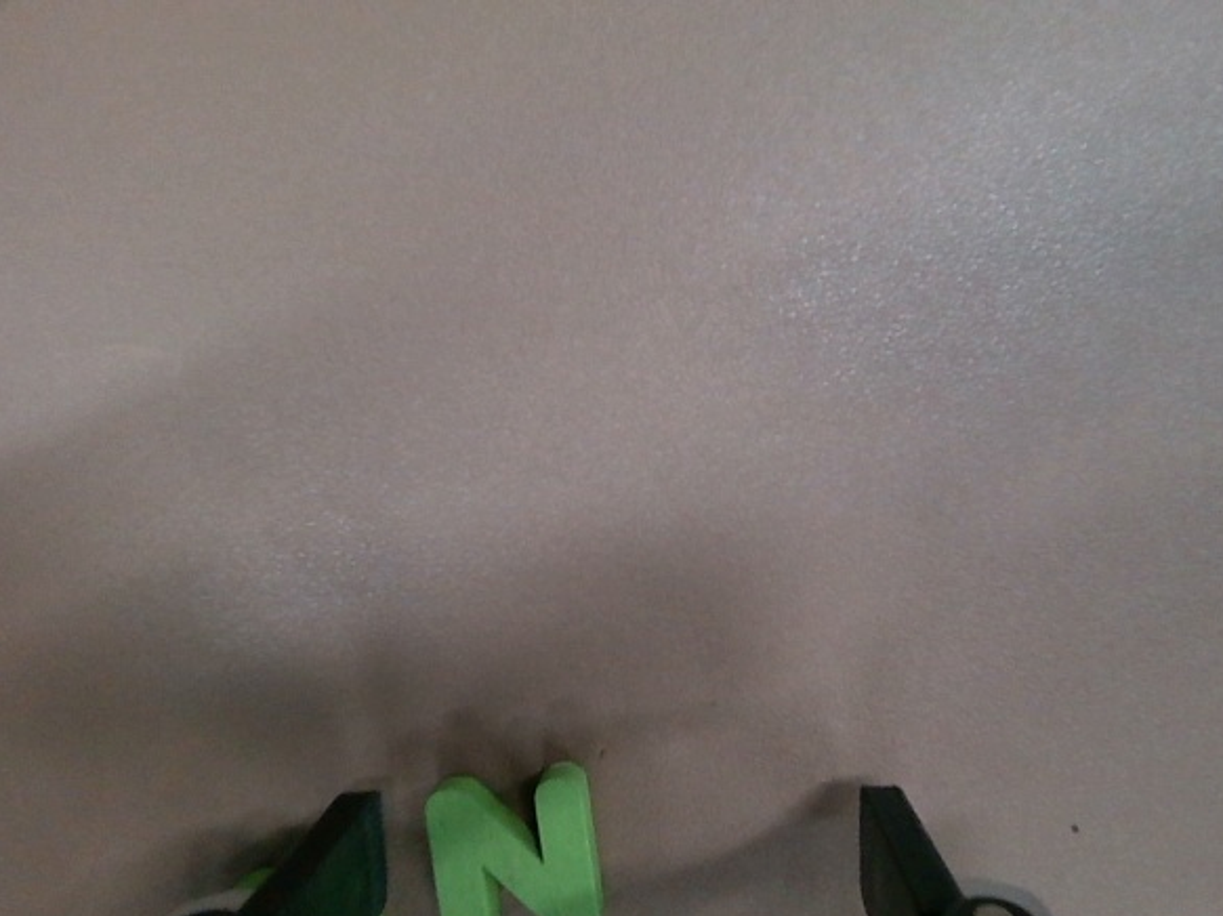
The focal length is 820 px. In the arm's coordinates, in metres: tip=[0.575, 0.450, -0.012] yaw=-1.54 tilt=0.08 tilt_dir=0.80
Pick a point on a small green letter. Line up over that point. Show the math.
Small green letter: pixel (486, 849)
Where the gripper would land: (621, 803)
Gap right in the image ≈ -0.023 m
Gap up in the image ≈ 0.000 m
Image right, in the arm's axes = (cos(yaw), sin(yaw)) = (cos(-1.54), sin(-1.54)) = (0.031, -1.000)
Image up, in the arm's axes = (-sin(yaw), cos(yaw)) = (1.000, 0.031)
Move = gap right × image right + gap up × image up = -0.023 × (0.031, -1.000) + 0.000 × (1.000, 0.031) = (-0.001, 0.023) m
Target = tip + move = (0.575, 0.450) + (-0.001, 0.023) = (0.574, 0.473) m
Distance to move = √((-0.001)² + 0.023²) = 0.023 m
Lined up to begin with (within 0.02 m)? 0.023 ≥ 0.02, so no
